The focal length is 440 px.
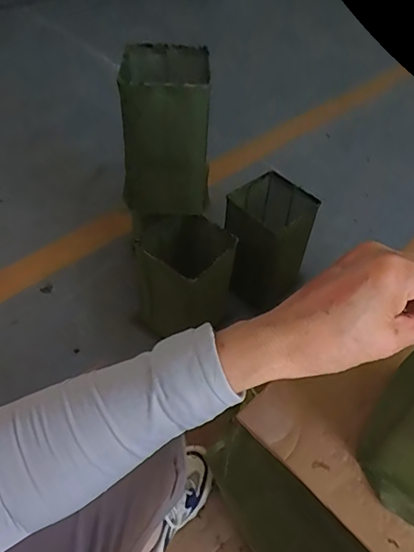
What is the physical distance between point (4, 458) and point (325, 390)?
0.354 meters

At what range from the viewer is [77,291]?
1.072 m

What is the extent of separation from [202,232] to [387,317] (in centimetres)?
62.3

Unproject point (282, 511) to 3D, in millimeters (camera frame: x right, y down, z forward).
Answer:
(93, 287, 539)

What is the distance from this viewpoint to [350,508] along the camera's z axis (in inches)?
17.68

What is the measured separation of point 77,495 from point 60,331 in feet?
2.673

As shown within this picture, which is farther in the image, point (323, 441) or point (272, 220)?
point (272, 220)

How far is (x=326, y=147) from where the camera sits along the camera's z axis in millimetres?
1468

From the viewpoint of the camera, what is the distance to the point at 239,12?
1.531m

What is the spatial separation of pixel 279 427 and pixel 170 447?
16.5 cm

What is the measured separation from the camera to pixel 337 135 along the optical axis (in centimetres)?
147.4

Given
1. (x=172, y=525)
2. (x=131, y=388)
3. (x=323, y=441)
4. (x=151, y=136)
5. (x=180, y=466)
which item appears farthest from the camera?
(x=151, y=136)

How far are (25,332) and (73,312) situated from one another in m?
0.118

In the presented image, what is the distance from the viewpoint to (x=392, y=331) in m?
0.252

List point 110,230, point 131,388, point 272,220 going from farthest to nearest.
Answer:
point 110,230, point 272,220, point 131,388

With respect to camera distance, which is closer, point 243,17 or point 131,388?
point 131,388

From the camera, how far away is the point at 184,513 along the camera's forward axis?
0.681 m

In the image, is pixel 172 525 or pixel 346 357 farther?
pixel 172 525

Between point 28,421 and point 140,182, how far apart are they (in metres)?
0.596

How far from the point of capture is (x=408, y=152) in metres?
1.400

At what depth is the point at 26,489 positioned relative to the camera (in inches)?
11.07

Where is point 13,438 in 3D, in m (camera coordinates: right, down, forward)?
(-0.122, 0.102, 0.279)

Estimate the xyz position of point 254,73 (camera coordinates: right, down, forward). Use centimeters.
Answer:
(17.7, -75.7, 165.1)
